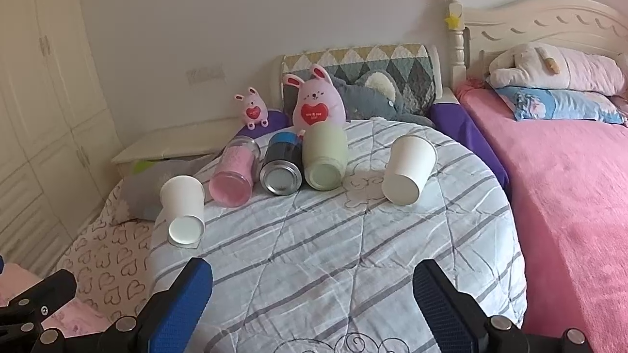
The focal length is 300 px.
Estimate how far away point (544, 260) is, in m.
0.47
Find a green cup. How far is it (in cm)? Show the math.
Location: (326, 151)
Opposite edges: (302, 155), (347, 155)
Apparent span = 347 - 302 = 45 px
Physical span: about 6.9 cm
Depth = focal length * physical span / apparent span = 300 * 6.9 / 45 = 46.0 cm
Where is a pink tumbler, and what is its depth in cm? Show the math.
Location: (232, 183)
Opposite edges: (218, 163), (254, 180)
Apparent span = sqrt((254 - 218)^2 + (180 - 163)^2) = 40 px
Physical span: about 6.2 cm
Depth = focal length * physical span / apparent span = 300 * 6.2 / 40 = 46.5 cm
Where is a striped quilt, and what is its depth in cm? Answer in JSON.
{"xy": [312, 332], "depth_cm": 25.9}
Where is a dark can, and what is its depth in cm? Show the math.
Location: (282, 164)
Opposite edges: (262, 163), (302, 163)
Apparent span = 302 - 262 = 40 px
Physical span: about 6.1 cm
Depth = focal length * physical span / apparent span = 300 * 6.1 / 40 = 45.8 cm
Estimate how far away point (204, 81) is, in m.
1.59
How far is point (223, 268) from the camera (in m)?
0.35
